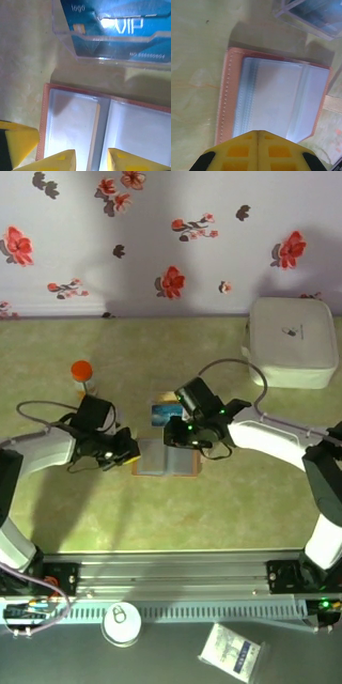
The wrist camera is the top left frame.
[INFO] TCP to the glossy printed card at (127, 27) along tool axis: 0.06 metres
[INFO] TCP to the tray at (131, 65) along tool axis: 0.07 metres
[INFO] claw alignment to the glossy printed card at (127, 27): right 0.03 metres / up 0.07 metres
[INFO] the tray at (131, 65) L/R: right
